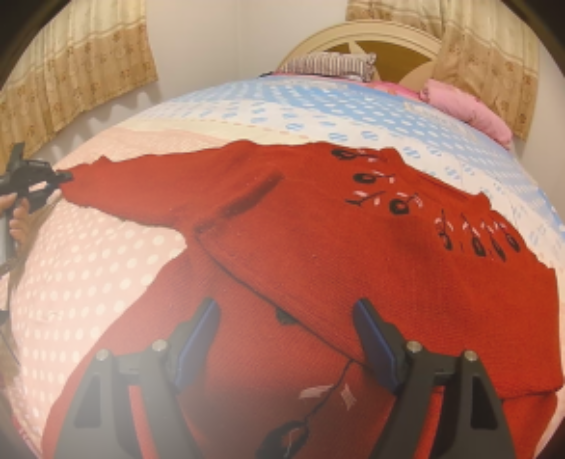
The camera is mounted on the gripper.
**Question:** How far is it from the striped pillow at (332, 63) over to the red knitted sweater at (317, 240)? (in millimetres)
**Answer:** 1485

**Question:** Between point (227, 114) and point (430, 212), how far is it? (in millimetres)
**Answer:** 390

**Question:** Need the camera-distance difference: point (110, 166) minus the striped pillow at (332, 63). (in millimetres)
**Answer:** -769

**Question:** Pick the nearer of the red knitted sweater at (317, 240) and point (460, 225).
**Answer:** red knitted sweater at (317, 240)

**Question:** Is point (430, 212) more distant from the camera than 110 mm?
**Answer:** Yes.

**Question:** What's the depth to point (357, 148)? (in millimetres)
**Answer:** 245

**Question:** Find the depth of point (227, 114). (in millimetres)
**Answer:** 369

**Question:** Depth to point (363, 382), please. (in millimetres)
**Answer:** 82

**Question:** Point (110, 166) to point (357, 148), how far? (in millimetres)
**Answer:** 374

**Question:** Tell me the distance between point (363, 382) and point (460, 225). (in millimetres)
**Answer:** 183

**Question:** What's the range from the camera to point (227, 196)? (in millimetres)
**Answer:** 166

